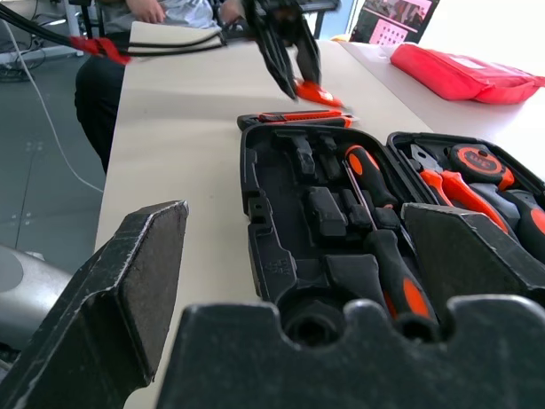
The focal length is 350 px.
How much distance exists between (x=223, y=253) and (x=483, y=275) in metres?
0.201

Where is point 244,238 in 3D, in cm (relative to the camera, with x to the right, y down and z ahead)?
(-2.1, 2.5, 26.5)

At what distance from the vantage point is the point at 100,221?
0.256 m

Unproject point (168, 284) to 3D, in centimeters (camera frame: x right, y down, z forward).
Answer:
(-2.4, 1.8, 8.1)

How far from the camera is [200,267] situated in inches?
9.37

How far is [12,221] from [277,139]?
127.8 cm

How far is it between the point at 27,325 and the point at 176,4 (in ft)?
3.892

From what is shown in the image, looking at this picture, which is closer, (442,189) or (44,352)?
(44,352)

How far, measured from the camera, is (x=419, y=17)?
90.7 centimetres

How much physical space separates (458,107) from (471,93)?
29 mm

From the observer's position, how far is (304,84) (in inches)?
15.52

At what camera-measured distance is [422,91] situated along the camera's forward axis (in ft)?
1.857

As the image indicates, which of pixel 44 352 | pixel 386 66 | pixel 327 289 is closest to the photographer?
pixel 44 352

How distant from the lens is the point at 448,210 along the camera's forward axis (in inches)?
3.26

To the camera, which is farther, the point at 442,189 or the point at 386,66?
the point at 386,66

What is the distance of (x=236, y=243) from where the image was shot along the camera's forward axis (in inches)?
10.25

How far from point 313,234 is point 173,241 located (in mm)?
173

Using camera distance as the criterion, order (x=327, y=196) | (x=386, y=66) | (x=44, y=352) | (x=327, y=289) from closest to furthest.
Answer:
(x=44, y=352) < (x=327, y=289) < (x=327, y=196) < (x=386, y=66)

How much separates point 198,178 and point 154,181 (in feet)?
0.125

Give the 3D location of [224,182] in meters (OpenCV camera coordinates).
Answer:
(-0.043, -0.020, 0.314)

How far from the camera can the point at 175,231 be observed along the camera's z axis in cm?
9.1

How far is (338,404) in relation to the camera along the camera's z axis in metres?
0.040

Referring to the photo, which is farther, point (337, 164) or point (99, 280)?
point (337, 164)
